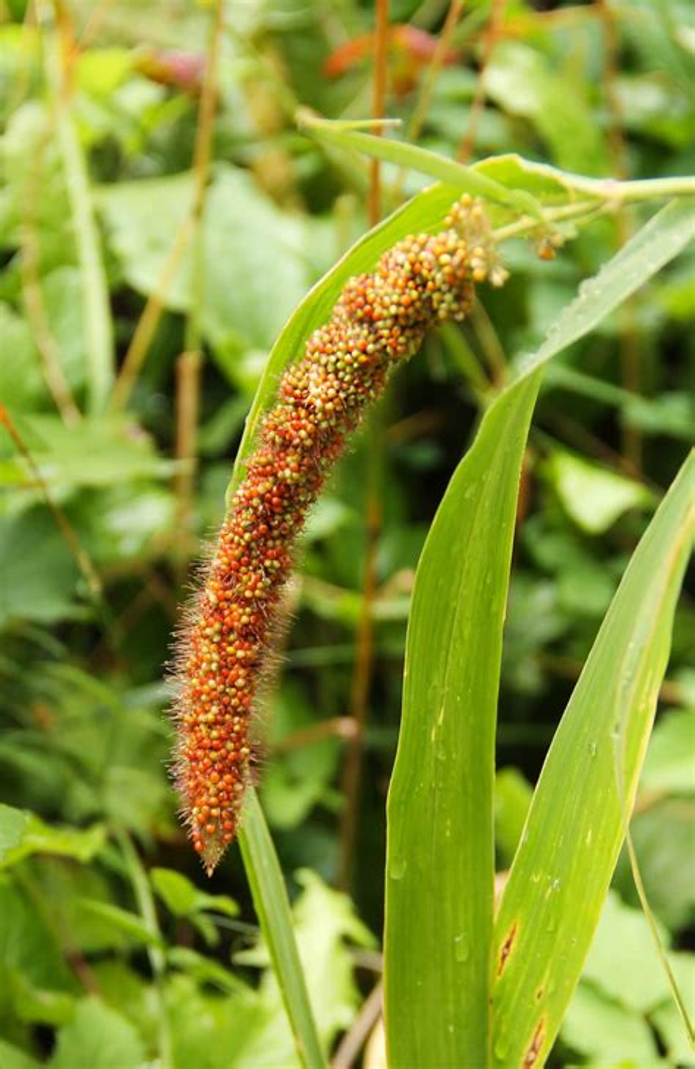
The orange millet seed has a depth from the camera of 15.8 inches.
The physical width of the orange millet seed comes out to 0.6 inches.
